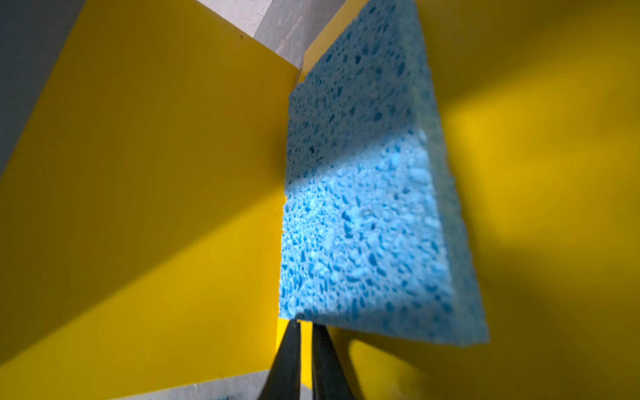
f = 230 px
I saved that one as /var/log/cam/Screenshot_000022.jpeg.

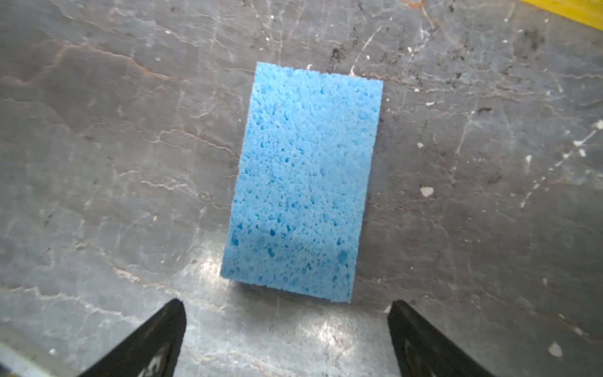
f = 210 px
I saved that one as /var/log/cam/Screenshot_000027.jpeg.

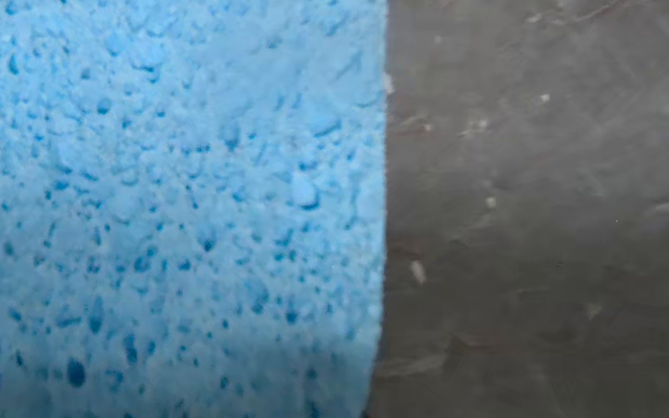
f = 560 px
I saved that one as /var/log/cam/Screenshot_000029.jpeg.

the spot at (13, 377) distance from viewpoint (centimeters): 7.3
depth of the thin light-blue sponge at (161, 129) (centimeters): 8.3
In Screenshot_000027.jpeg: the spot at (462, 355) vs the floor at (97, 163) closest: spot at (462, 355)
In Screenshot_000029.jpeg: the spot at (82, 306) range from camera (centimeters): 7.7
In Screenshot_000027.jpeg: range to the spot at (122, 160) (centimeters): 13.9
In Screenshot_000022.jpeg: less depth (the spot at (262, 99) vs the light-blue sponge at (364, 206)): light-blue sponge at (364, 206)
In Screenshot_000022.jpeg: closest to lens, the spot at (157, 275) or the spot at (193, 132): spot at (157, 275)
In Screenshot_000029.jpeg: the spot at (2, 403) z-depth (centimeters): 7.3
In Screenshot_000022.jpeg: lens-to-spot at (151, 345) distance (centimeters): 8.8
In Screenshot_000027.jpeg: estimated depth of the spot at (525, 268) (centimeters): 12.7
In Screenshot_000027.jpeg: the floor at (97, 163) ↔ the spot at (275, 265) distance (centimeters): 13.3
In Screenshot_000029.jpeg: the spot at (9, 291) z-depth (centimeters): 7.4
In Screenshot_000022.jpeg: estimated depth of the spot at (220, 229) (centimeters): 11.3
